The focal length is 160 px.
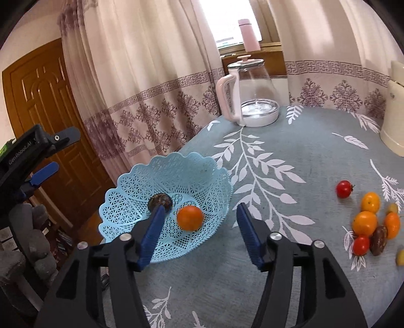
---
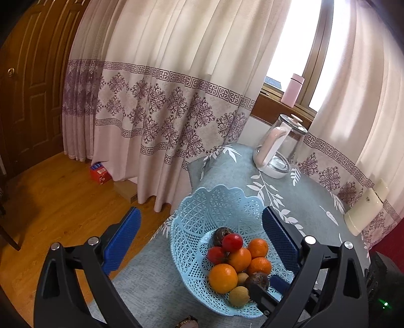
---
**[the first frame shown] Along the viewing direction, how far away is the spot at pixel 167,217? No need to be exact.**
I'd say 0.25 meters.

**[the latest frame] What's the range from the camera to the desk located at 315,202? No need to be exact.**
Approximately 0.43 meters.

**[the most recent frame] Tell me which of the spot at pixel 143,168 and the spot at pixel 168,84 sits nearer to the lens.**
The spot at pixel 168,84, by the look of it.

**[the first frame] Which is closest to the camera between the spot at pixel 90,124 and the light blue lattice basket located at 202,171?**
Closer: the light blue lattice basket located at 202,171

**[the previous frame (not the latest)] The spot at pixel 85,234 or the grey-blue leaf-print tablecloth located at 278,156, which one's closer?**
The grey-blue leaf-print tablecloth located at 278,156 is in front.

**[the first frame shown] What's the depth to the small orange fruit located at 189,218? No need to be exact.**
Roughly 0.21 meters from the viewpoint.

